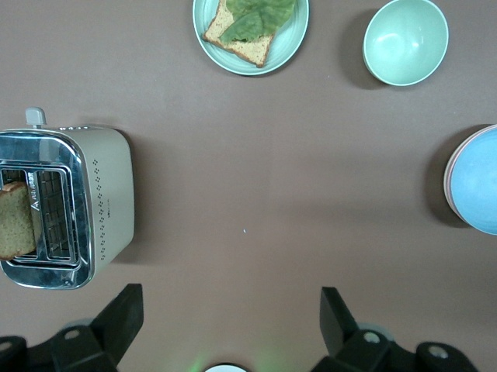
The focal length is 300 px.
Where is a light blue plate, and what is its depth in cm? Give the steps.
Pixel: (470, 184)
Edge pixels: (470, 136), (470, 225)
Size in pixels = 225 - 136 = 89 px
Actual size: about 16.7 cm
Distance from the camera = focal length * actual size / size in pixels = 300 * 16.7 / 89 = 56.3 cm
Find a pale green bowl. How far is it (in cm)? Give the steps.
Pixel: (406, 39)
Edge pixels: (363, 43), (447, 43)
Size in pixels = 447 - 363 = 84 px
Actual size: about 13.4 cm
Distance from the camera = focal length * actual size / size in pixels = 300 * 13.4 / 84 = 47.9 cm
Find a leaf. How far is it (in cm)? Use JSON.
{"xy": [258, 18], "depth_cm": 49.5}
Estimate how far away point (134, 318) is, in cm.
14.3
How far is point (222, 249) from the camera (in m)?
0.64
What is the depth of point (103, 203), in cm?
48.2
